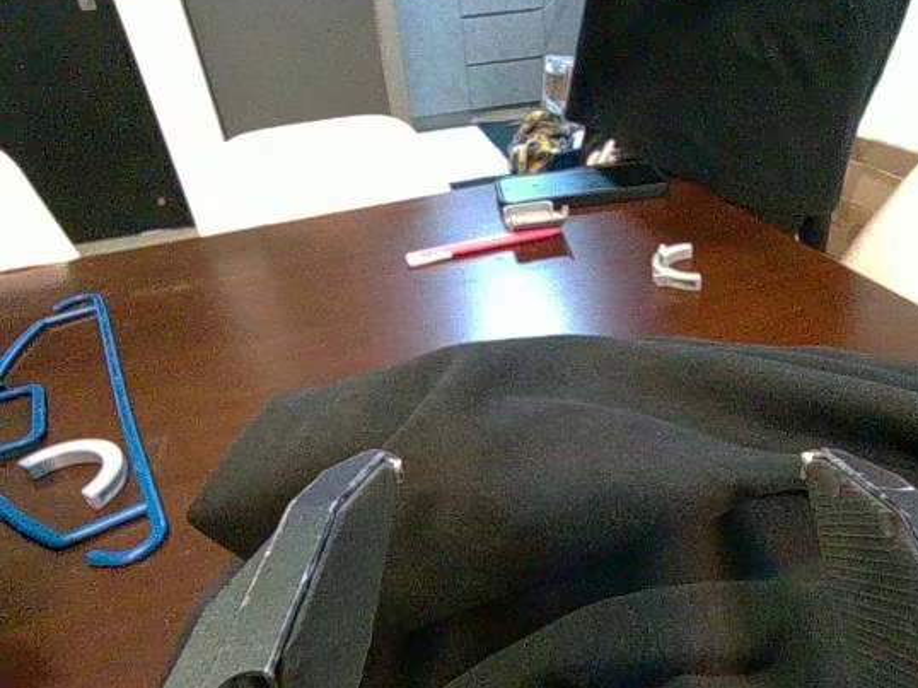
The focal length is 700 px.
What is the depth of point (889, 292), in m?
0.491
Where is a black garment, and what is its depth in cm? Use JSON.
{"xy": [760, 41], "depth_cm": 64.1}
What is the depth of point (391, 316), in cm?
52.2
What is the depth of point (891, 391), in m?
0.168
